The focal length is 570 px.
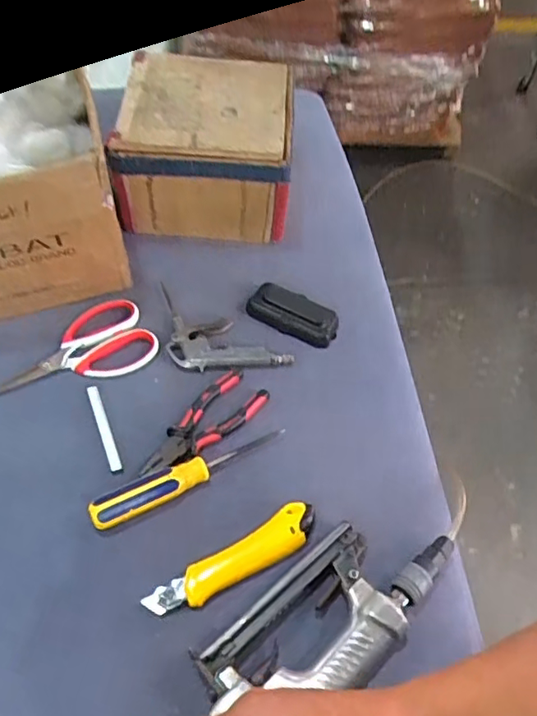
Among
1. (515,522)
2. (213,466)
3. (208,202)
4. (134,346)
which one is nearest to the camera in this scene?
(213,466)

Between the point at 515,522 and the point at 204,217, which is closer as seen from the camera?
the point at 204,217

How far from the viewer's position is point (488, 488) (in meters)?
1.38

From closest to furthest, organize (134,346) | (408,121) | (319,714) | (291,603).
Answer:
1. (319,714)
2. (291,603)
3. (134,346)
4. (408,121)

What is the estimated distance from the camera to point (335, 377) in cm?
65.8

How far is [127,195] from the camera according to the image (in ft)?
2.35

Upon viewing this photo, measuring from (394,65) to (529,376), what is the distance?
102.8 cm

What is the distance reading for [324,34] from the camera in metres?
1.79

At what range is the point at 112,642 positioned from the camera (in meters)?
0.47

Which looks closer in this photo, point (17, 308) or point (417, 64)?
point (17, 308)

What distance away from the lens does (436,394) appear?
1637 mm

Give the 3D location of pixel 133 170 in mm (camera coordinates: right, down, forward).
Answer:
(-161, -224, 679)

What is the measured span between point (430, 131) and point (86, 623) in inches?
78.78

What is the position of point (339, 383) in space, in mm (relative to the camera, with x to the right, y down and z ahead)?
(82, 29, 655)

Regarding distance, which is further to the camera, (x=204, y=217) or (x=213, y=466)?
(x=204, y=217)

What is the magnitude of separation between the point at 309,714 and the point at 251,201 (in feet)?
1.89

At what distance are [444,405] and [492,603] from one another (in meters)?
0.57

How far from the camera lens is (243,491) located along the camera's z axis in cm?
55.6

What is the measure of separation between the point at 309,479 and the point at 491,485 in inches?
38.29

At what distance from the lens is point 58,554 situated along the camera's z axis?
50.9 cm

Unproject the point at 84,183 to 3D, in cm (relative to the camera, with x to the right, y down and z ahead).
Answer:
(-17.7, -16.9, 55.0)

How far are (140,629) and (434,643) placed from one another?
255mm

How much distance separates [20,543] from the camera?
1.680ft
